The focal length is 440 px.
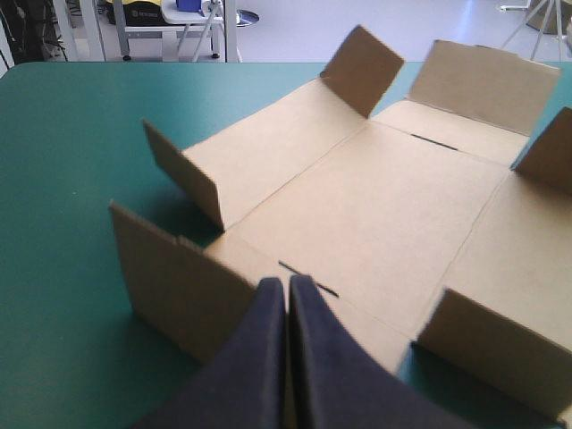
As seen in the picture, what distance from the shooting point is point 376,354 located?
0.31 m

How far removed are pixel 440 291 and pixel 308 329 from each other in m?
0.30

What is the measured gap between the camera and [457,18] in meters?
3.58

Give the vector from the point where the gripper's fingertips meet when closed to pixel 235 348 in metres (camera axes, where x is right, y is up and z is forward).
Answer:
(-0.010, 0.003, -0.038)

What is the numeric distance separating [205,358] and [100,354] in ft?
0.24

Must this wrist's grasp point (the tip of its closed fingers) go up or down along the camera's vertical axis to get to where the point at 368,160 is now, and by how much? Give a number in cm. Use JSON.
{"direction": "up", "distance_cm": 6.8}

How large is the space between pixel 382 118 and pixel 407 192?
0.15 metres

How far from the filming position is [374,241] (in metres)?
0.40

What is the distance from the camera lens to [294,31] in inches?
124.65

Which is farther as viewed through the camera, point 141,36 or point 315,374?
point 141,36

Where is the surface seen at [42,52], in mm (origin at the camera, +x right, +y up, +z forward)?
(-1141, 667, 2123)

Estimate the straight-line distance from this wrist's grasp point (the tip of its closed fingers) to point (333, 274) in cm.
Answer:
25.1

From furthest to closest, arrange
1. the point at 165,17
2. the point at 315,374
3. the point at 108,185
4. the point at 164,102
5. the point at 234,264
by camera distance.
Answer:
the point at 165,17, the point at 164,102, the point at 108,185, the point at 234,264, the point at 315,374

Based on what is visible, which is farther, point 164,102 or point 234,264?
point 164,102

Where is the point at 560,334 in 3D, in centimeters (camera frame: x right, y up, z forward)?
(20.6, -10.5, 33.0)

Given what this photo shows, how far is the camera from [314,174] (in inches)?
18.55

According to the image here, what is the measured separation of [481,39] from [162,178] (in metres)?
3.29

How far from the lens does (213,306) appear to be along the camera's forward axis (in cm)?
24.9

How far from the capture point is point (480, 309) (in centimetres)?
27.0

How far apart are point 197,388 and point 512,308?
0.34 meters

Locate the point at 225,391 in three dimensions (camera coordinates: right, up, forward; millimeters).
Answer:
(-9, -30, 68)

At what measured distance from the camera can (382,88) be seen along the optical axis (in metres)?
0.51

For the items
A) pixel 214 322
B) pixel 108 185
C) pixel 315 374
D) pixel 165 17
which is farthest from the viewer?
pixel 165 17

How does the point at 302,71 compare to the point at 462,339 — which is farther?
the point at 302,71

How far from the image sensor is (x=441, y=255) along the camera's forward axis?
0.39m

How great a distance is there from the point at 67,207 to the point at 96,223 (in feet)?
0.13

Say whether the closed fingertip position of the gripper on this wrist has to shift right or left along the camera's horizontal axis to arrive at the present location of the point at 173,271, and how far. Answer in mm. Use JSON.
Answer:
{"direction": "left", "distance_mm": 65}
